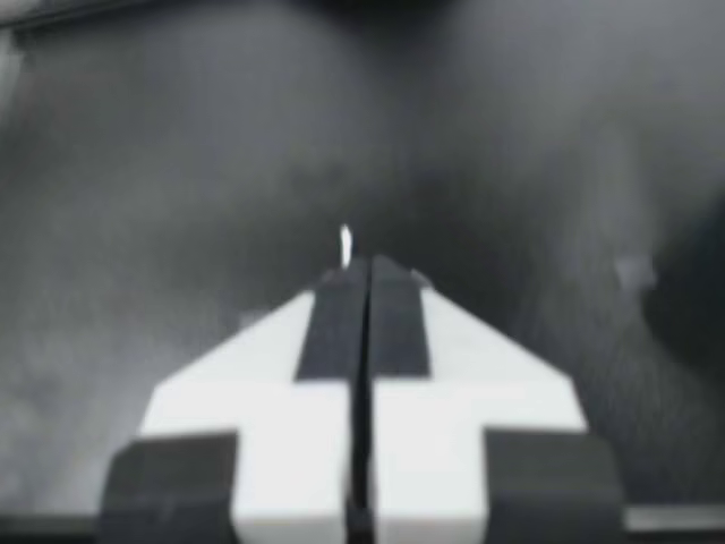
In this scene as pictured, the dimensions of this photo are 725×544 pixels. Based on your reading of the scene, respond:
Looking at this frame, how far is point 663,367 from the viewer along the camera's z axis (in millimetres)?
363

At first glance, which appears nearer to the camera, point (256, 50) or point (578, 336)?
point (578, 336)

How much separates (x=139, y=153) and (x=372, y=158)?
16.6 centimetres

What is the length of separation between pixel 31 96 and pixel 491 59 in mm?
353

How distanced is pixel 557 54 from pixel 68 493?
0.404 metres

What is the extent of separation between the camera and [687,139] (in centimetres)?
43.0

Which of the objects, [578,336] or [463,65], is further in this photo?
[463,65]

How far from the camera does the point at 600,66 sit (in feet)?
1.549

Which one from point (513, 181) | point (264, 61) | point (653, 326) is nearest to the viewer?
point (653, 326)

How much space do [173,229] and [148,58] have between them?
0.584ft

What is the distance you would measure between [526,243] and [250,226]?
0.553 feet

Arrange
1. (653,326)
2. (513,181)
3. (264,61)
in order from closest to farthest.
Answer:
(653,326)
(513,181)
(264,61)

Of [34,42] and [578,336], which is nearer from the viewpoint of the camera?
[578,336]

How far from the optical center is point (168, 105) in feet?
1.720

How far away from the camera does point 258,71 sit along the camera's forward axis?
529mm

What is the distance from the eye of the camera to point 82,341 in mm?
430

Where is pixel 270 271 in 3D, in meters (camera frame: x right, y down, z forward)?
(-0.053, -0.007, 0.431)

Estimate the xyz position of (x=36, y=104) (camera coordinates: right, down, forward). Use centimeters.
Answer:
(-24.8, -13.7, 55.5)

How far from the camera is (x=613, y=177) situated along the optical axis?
0.424 metres

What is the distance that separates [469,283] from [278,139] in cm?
17.4

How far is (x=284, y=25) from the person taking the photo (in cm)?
55.4

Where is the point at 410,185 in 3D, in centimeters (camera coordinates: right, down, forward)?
(3.2, -6.0, 44.8)

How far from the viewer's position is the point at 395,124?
0.478 metres
